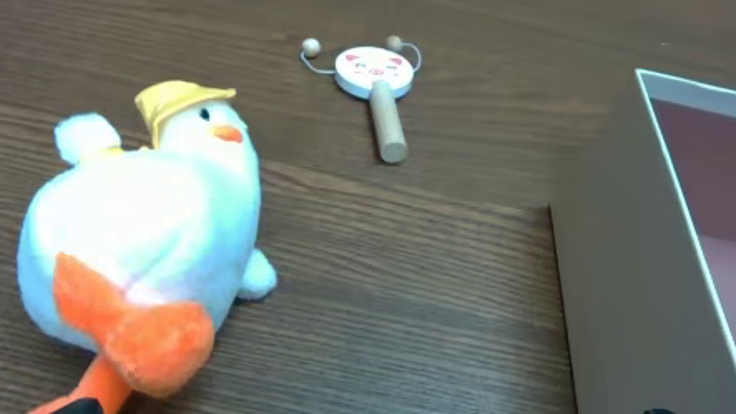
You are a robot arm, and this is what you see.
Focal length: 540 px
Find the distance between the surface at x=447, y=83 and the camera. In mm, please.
367
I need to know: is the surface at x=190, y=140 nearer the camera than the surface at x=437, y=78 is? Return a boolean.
true
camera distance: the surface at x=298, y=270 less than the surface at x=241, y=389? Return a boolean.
false
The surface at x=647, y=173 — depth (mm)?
217
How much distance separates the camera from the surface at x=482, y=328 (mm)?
247
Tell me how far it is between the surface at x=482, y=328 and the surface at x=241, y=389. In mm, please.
110
